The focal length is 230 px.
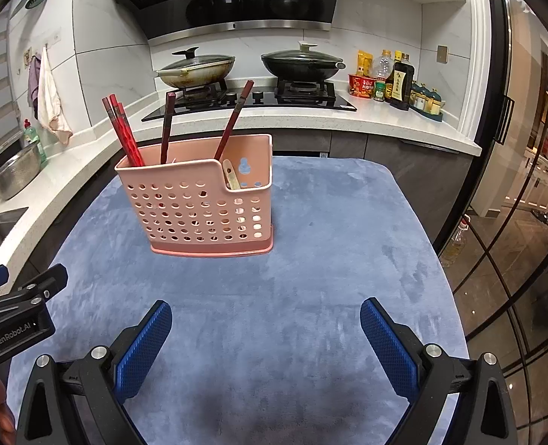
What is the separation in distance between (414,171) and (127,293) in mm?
906

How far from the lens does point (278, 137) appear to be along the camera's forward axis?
2.222ft

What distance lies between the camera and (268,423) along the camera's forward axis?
161 mm

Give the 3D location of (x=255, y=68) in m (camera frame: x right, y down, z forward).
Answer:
(-0.088, -0.783, 0.998)

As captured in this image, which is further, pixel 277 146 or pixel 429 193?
pixel 429 193

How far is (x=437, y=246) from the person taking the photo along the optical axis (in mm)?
1033

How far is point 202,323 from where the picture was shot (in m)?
0.243

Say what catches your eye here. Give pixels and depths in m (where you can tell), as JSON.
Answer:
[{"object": "blue-grey table mat", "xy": [322, 267], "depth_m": 0.301}, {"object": "pale wooden utensil", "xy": [232, 176]}, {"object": "pink perforated utensil holder", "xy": [204, 207], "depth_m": 0.260}]

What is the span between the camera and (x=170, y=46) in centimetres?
87.1

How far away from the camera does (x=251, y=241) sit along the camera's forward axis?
307mm

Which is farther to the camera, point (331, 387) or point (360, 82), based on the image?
point (360, 82)

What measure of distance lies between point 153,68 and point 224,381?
4.554 ft

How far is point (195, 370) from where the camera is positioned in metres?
0.200

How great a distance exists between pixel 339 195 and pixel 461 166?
717 millimetres

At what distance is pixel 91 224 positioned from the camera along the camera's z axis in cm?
37.3

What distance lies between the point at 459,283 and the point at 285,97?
1451mm

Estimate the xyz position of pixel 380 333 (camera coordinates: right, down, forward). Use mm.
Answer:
(45, 45, 82)
